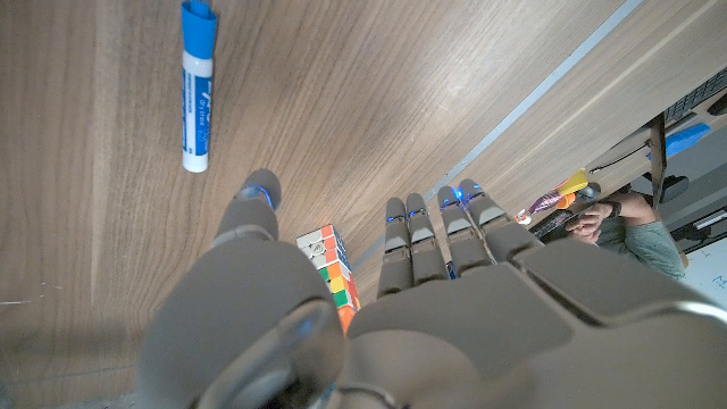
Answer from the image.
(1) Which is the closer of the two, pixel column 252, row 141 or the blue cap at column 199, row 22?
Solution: blue cap at column 199, row 22
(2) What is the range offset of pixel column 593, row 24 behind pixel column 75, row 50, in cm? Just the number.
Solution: 8.1
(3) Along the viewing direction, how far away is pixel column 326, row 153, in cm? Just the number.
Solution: 26.6
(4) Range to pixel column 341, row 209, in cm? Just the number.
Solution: 34.5
